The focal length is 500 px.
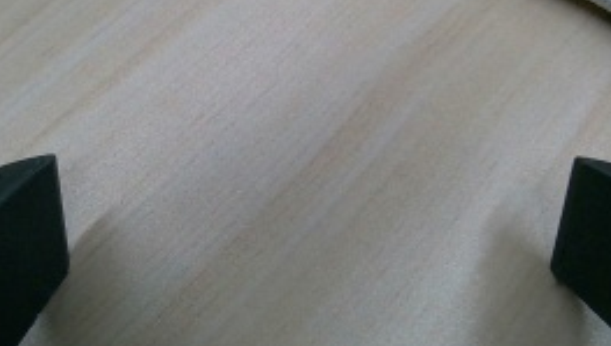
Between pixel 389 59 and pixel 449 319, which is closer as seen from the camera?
pixel 449 319

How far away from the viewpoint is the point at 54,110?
0.11 meters

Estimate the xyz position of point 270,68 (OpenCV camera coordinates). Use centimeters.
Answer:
(-0.8, -2.5, 11.7)

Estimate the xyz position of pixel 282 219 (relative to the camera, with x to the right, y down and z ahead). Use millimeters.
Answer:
(-5, 9, 103)

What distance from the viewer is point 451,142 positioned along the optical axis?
0.372ft

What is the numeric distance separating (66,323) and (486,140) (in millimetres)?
94

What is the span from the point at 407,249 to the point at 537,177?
34 mm

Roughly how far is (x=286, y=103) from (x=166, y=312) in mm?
51

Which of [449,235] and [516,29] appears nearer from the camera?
[449,235]

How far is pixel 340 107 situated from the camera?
0.12 m

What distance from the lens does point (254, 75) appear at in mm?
116

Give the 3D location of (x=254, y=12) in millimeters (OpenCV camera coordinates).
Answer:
(-13, -40, 123)

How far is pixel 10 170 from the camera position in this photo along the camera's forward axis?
0.240 ft

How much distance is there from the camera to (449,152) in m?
0.11

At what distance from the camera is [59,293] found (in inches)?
3.68

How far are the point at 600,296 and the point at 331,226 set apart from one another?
4.6 cm

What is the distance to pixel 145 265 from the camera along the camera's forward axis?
9.7cm

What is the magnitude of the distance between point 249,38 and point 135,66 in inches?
1.10

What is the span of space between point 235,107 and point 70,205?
4.1cm

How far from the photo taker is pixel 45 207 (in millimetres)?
75
